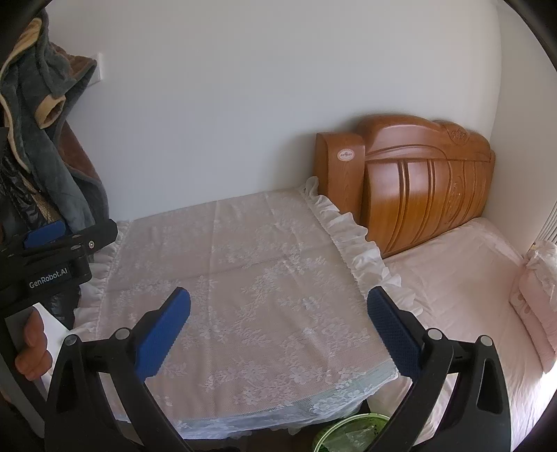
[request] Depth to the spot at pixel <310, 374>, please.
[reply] The depth is 28 cm.
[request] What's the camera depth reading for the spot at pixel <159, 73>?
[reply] Somewhere near 39 cm.
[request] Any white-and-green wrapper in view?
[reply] no
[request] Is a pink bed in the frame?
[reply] yes
